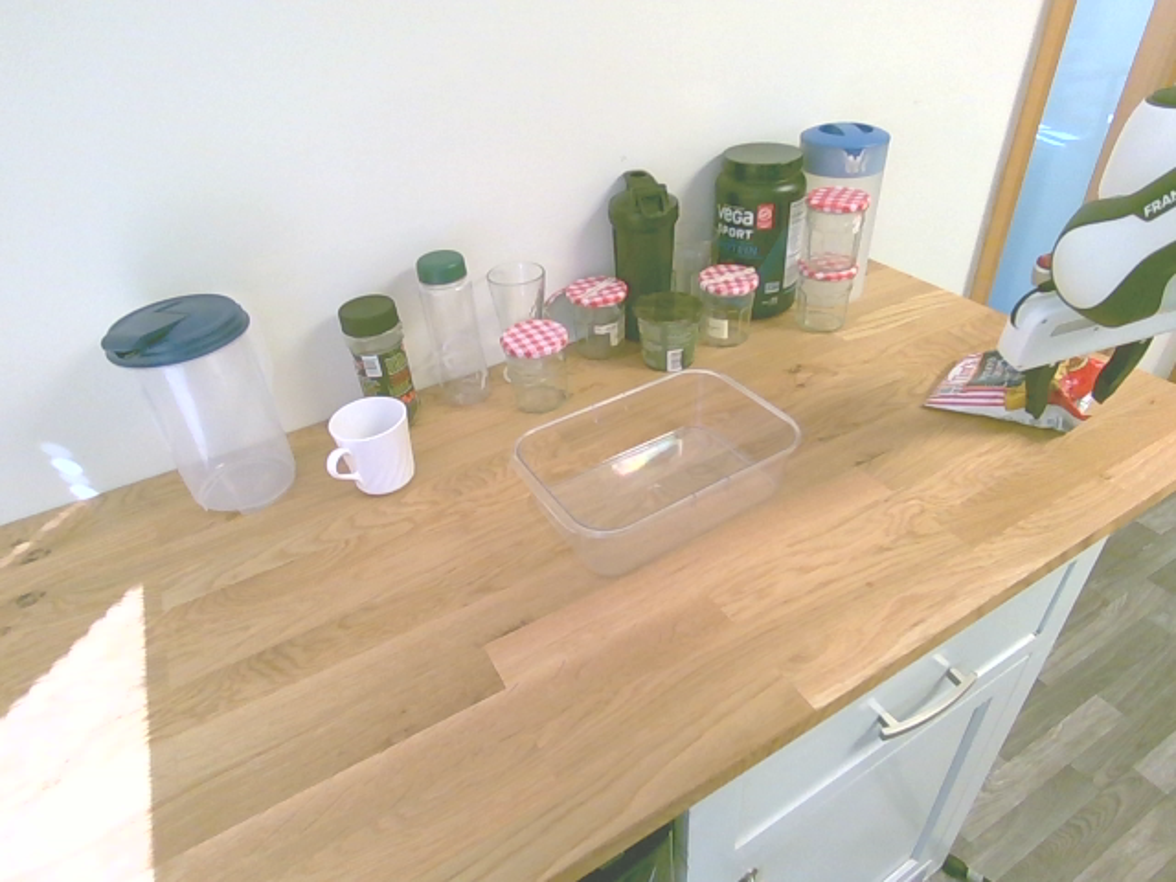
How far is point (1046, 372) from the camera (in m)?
0.75
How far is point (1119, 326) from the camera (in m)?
0.55
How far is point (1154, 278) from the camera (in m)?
0.51
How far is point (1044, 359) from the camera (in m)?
0.72
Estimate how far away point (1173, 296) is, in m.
0.53
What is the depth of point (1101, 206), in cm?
54.0
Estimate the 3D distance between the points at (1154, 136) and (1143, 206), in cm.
12.3
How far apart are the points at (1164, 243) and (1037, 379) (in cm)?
29.6
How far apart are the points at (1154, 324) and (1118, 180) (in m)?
0.19
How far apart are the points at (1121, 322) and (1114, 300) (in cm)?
2.3
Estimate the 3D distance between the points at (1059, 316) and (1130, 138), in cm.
16.1
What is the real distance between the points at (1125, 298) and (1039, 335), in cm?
17.5
